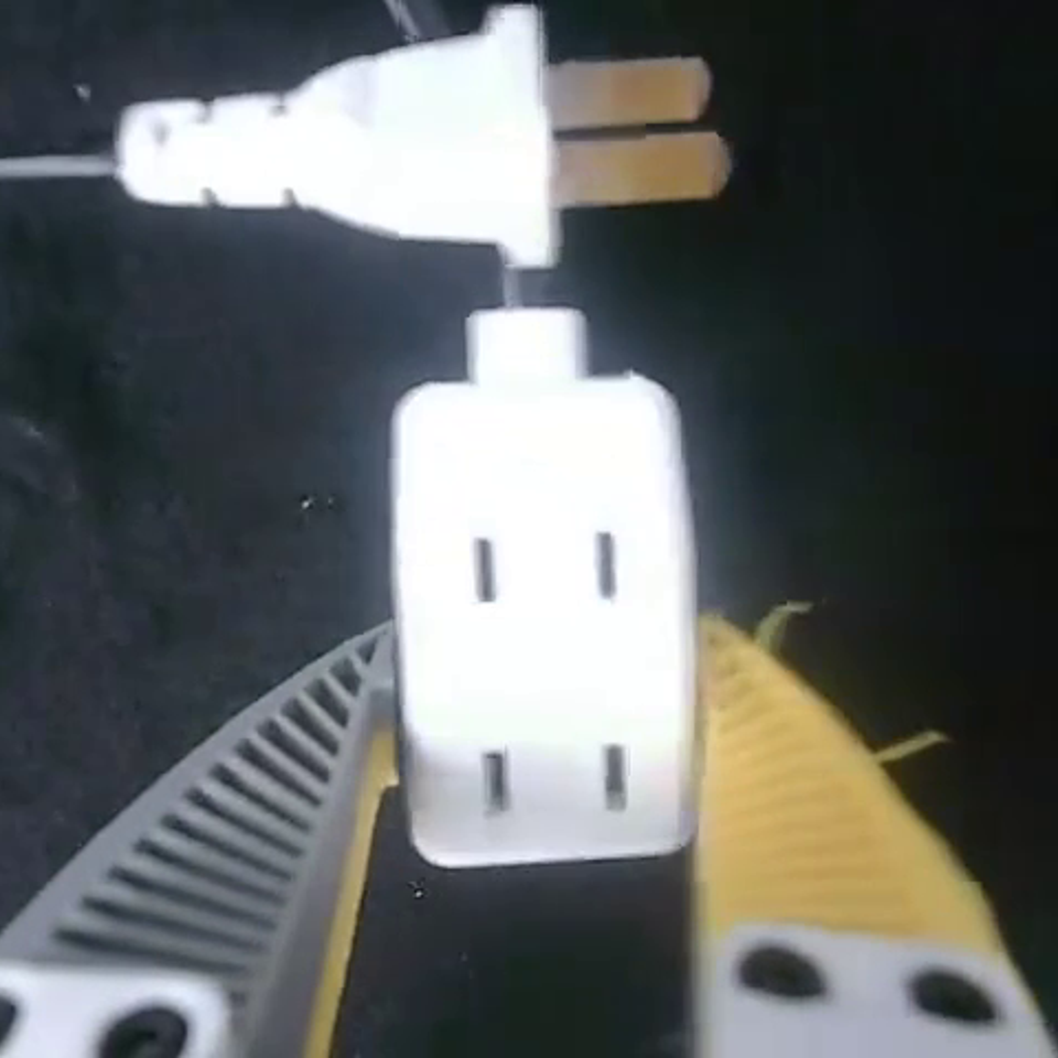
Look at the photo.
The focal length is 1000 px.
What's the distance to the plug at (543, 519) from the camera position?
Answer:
The distance between the lens and the plug at (543, 519) is 4 inches.
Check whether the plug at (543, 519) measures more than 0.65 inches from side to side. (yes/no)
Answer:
Yes.
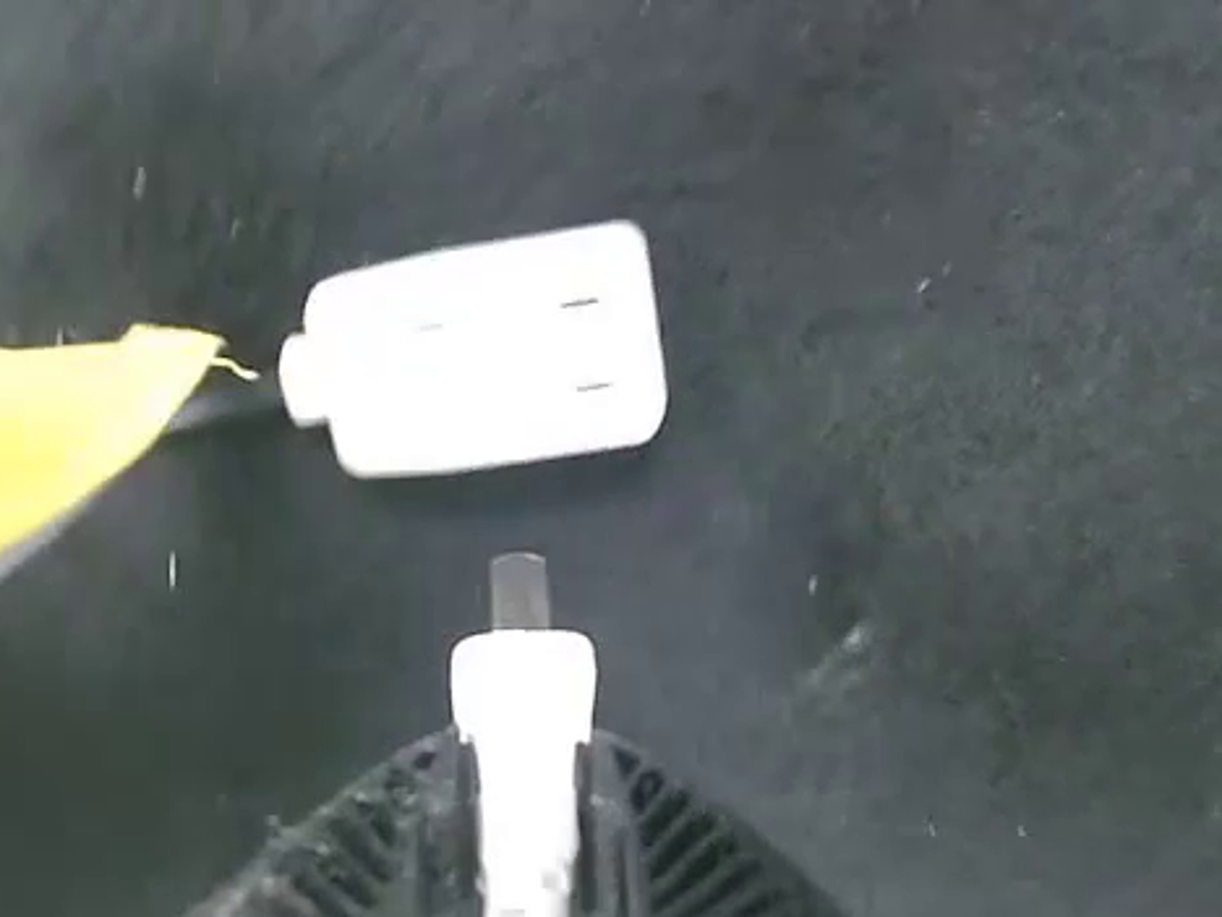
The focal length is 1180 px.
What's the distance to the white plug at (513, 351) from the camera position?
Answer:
The distance between the lens and the white plug at (513, 351) is 6 inches.
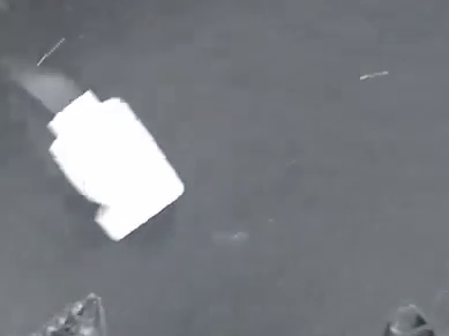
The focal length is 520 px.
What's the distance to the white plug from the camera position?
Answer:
The distance between the lens and the white plug is 9 inches.
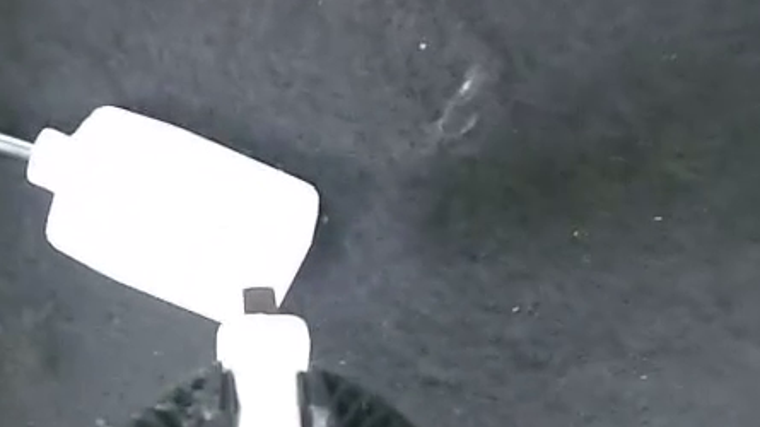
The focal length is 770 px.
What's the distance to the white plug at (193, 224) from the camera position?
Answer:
The distance between the lens and the white plug at (193, 224) is 6 inches.
